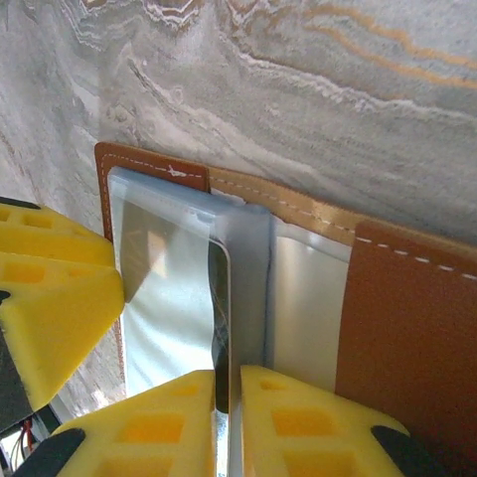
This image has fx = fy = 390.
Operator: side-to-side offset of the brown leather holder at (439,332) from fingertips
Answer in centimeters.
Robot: 3.1 cm right
